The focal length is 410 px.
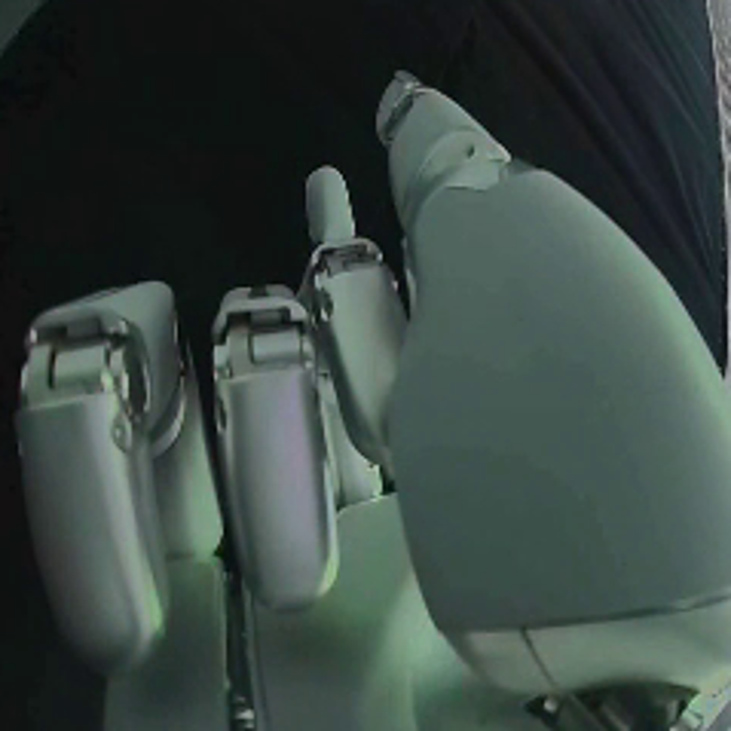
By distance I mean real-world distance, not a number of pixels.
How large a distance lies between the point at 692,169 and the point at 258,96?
1.48m

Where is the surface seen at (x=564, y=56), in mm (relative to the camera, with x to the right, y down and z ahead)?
(500, -627, 839)

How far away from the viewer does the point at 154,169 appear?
0.50m

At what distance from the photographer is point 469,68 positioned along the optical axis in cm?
71.3

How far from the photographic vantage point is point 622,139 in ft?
3.01

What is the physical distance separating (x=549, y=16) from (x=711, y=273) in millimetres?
923

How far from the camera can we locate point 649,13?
110.9 centimetres

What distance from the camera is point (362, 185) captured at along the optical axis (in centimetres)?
61.4

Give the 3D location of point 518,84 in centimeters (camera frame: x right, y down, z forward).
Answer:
(32.7, -49.0, 76.6)

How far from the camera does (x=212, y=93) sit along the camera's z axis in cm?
53.1

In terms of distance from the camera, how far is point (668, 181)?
1007 mm

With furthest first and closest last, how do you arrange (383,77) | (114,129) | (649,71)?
(649,71), (383,77), (114,129)

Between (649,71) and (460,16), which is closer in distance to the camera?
(460,16)

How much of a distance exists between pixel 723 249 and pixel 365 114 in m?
1.46

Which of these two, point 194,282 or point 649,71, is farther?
point 649,71

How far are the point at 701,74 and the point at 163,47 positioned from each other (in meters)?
2.17

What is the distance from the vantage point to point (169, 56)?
505mm

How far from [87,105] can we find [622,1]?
63.41 inches

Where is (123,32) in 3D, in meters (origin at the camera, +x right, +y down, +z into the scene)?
(-0.378, -0.358, 0.476)

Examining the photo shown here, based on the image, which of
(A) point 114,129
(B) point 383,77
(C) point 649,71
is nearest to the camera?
(A) point 114,129

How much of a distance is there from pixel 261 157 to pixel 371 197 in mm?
174

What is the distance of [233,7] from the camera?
1.769 ft
